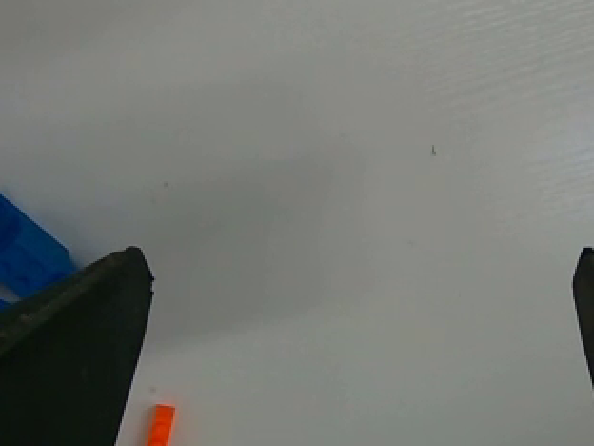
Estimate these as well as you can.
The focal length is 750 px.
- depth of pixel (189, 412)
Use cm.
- Close to 31 centimetres.
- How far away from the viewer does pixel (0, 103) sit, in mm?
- About 267 millimetres from the camera.
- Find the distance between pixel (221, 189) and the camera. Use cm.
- Looks like 28 centimetres.
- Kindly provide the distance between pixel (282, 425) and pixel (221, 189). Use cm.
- approx 11 centimetres
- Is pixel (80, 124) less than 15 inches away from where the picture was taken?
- yes
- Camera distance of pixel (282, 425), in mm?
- Approximately 319 millimetres.
